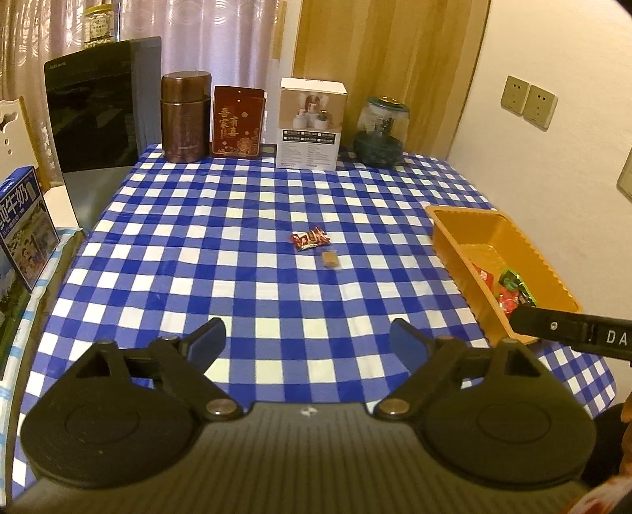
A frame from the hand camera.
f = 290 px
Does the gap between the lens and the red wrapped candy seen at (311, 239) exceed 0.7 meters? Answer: no
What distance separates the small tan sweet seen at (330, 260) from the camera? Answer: 0.420 meters
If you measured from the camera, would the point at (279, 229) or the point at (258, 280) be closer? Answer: the point at (258, 280)
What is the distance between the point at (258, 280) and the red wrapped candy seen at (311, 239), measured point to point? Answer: 0.112 meters
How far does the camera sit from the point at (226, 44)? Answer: 1.151 meters
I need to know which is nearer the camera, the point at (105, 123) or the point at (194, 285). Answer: the point at (194, 285)
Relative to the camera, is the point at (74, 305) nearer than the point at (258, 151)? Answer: yes
